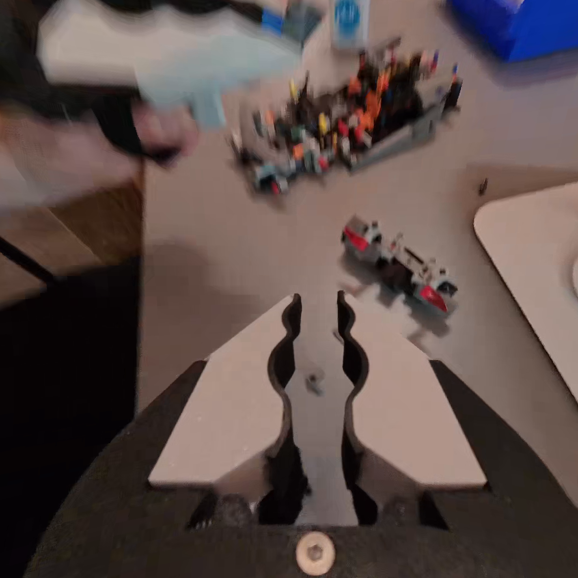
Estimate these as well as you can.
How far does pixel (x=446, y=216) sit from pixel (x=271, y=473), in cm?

29.4 centimeters

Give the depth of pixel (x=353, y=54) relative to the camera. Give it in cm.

46.6 centimeters

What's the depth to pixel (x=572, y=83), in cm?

37.4 centimeters

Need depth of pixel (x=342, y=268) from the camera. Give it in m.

0.286 meters

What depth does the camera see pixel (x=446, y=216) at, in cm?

29.9 centimeters

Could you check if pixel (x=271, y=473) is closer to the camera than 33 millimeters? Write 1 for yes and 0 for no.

0

